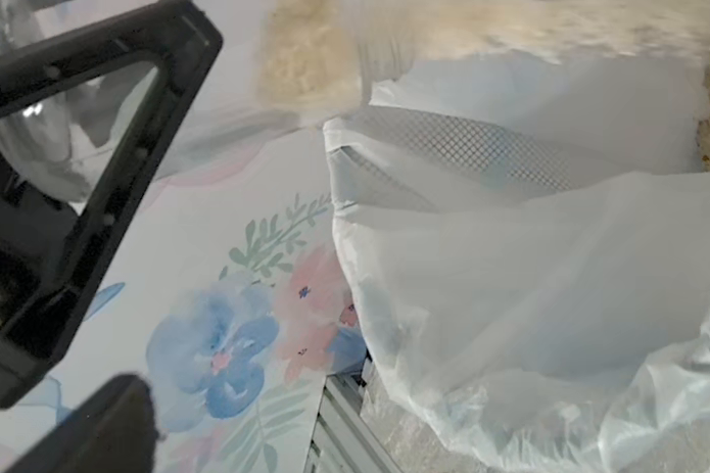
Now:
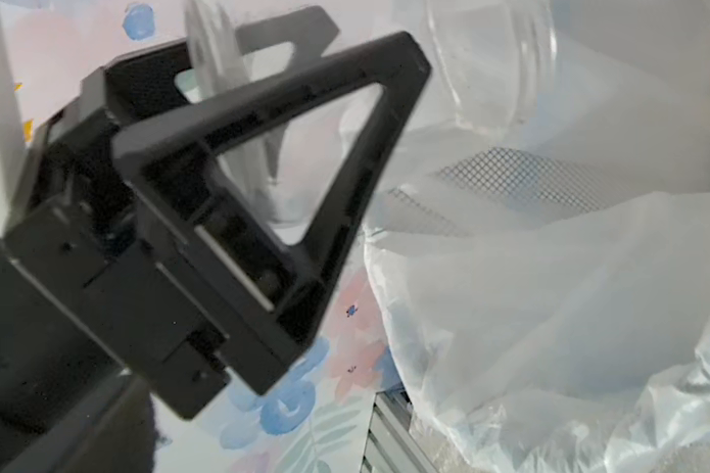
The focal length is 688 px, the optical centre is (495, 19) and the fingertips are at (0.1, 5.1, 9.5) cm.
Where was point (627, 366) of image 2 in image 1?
[607, 347]
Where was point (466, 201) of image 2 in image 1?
[438, 176]
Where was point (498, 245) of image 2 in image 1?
[472, 222]
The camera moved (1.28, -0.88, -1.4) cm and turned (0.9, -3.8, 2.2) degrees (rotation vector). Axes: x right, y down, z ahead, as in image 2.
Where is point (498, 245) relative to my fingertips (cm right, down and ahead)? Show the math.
Same point in image 1: (472, 222)
Lens distortion: small
Without the rotation = (472, 222) rotated by (-0.9, 3.8, -2.2) degrees = (526, 234)
Parallax in x = 526 - 498 = 28 px
Pixels from centre = 526 - 495 = 31 px
Depth = (focal length * move right - pixels from centre * move ahead) / parallax = (688 * 1.28 - 31 * (-1.4)) / 28 = (880.64 - (-43.4)) / 28 = 924.04 / 28 = 33.0 cm
Right of the camera: about 0.1 cm
Down from the camera: about 10.1 cm
From the fingertips = (right, down, depth) - fingertips = (0.1, 10.1, 33.0) - (0.1, 5.1, 9.5) = (0.0, 5.0, 23.5) cm
Between the fingers? no
